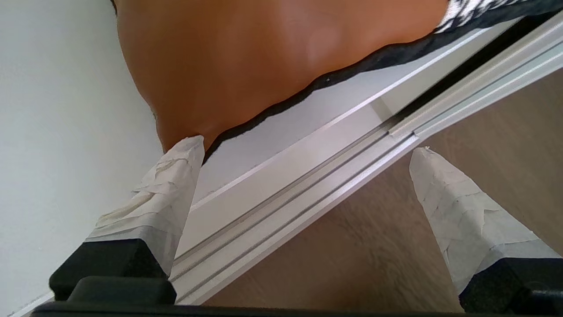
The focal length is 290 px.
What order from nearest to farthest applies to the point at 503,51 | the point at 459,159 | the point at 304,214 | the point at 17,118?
1. the point at 17,118
2. the point at 503,51
3. the point at 304,214
4. the point at 459,159

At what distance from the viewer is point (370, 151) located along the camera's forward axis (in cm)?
75.0

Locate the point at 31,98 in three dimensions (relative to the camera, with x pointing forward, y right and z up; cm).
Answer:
(17.3, -15.0, 3.8)

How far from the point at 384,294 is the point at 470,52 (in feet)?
1.855

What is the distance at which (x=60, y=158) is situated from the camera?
0.570 ft

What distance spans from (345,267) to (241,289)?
257mm

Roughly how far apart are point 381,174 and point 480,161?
0.372 meters

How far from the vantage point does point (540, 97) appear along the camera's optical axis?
1.046m

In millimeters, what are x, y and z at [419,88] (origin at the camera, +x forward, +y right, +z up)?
(639, 308, 166)

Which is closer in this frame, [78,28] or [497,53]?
[78,28]

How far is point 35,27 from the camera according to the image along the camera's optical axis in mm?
182

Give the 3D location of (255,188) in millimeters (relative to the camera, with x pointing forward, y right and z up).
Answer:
(650, -58, -57)

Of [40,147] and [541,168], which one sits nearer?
[40,147]

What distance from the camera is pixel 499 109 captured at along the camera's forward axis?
99.9 cm

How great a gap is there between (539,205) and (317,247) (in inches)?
30.02

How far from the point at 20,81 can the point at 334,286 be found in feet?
2.251

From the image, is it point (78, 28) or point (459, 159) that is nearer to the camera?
point (78, 28)

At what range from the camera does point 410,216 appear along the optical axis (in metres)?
0.791

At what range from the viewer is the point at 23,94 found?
0.172 meters

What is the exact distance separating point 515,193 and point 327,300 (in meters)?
0.712

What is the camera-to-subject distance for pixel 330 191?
2.270 feet

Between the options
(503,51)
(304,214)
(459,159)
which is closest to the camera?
(503,51)

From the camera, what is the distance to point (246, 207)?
633 mm
